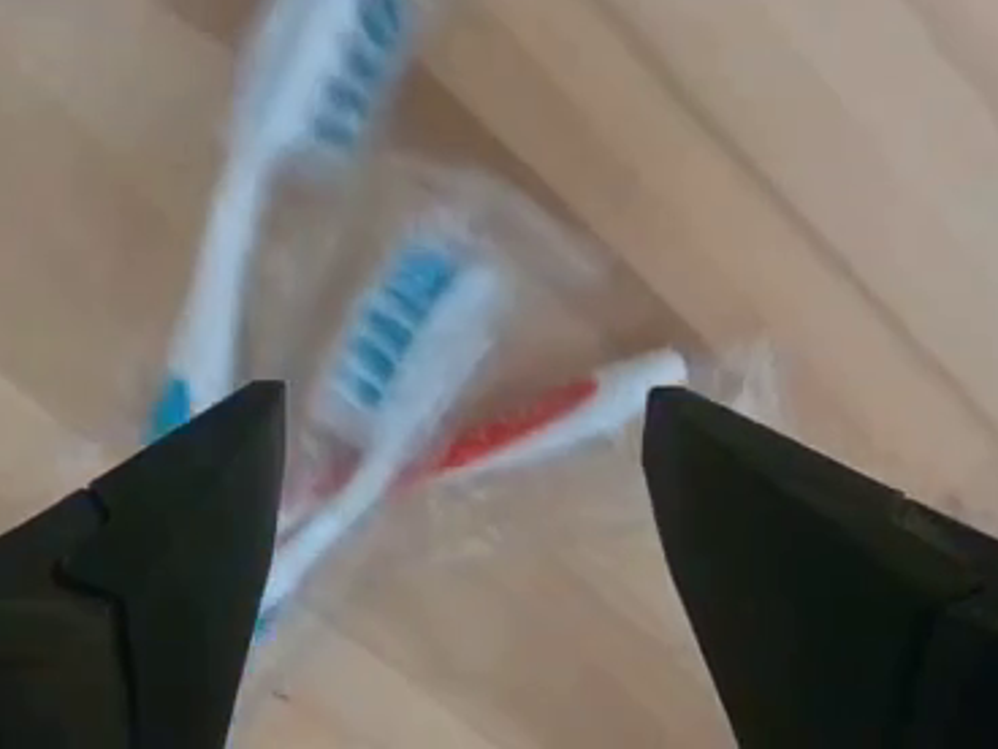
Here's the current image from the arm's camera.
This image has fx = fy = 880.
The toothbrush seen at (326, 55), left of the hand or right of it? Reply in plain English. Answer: From the hand's current position, the toothbrush seen at (326, 55) is to the left.
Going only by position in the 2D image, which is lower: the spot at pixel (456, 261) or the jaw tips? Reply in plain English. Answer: In the 2D image, the jaw tips appear lower than the spot at pixel (456, 261).
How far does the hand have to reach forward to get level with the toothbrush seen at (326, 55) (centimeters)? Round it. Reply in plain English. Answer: Projected onto the approach axis, the distance from the fingertips to the toothbrush seen at (326, 55) comes to 5 centimeters.
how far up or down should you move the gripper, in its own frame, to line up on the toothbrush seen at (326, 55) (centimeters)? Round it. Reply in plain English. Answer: In the end effector's frame, the vertical correction needed to align with the toothbrush seen at (326, 55) is 4 centimeters up.
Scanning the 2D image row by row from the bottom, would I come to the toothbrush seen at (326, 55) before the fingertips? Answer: No.
